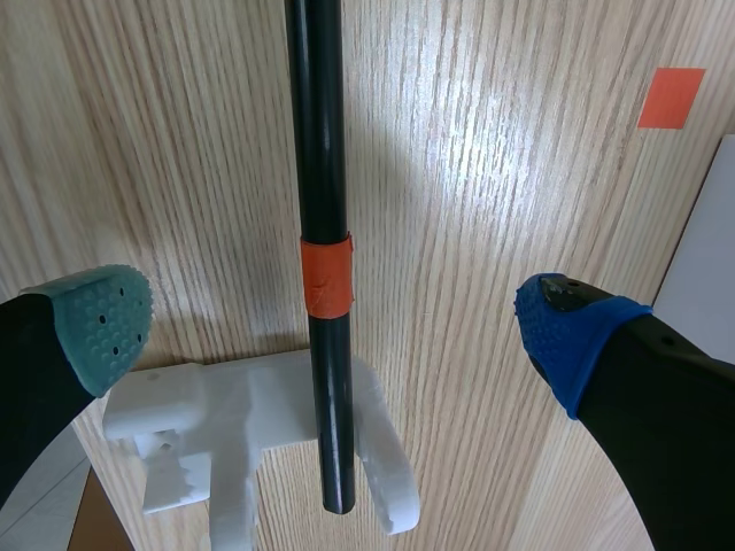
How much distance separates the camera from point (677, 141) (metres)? Approx. 0.154 metres
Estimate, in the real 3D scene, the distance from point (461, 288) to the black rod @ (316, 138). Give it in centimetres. Approx. 9.1 centimetres
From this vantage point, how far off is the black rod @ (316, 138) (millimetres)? Approx. 91 millimetres
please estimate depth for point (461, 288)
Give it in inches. Approx. 6.5 inches
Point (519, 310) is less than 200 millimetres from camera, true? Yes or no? Yes
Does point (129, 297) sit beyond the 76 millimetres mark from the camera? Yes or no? Yes
